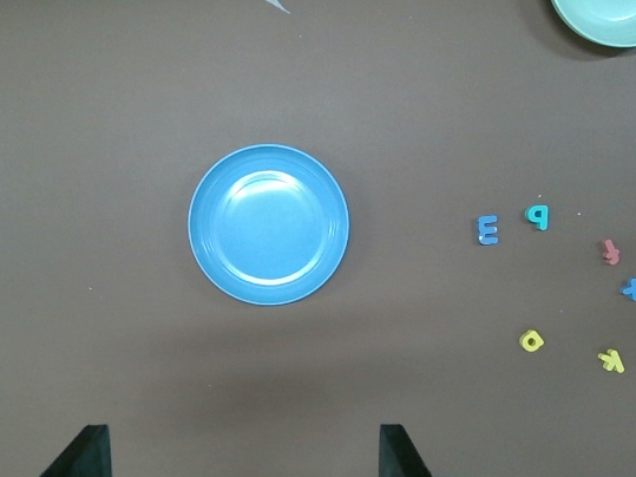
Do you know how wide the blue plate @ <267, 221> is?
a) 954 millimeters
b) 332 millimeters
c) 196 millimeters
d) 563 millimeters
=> c) 196 millimeters
